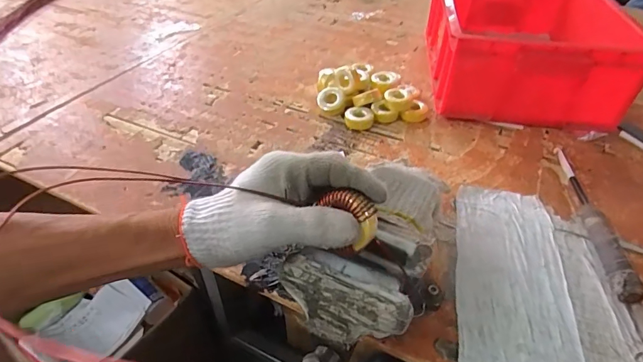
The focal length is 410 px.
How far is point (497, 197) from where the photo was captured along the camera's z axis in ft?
1.877

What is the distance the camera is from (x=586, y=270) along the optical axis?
0.474 m

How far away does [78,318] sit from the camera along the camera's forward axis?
0.956m

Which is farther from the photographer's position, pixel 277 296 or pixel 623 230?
pixel 623 230

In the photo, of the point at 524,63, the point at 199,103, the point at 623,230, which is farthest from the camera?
the point at 199,103

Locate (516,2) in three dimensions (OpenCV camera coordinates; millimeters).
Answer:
(464, -425, 969)

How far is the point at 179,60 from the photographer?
0.901m

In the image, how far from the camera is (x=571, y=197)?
1.893 ft

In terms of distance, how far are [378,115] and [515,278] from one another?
1.157ft

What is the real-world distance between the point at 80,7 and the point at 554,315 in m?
1.353

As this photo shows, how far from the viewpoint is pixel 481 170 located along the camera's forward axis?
0.619m

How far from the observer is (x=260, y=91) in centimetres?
79.3

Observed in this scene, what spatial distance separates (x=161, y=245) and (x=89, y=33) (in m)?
0.922

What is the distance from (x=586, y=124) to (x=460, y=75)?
23.0cm

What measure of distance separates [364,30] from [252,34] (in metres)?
0.279

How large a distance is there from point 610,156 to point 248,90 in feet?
2.082

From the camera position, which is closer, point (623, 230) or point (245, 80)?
point (623, 230)

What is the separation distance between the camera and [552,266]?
0.478 m

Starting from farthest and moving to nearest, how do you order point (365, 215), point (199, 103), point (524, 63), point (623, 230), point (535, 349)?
point (199, 103)
point (524, 63)
point (623, 230)
point (535, 349)
point (365, 215)

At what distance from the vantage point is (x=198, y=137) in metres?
0.678

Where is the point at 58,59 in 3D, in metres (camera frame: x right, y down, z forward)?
(-0.581, -0.268, 0.899)

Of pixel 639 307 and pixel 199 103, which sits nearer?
pixel 639 307

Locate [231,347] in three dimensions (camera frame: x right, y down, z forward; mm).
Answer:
(-241, 444, 1088)
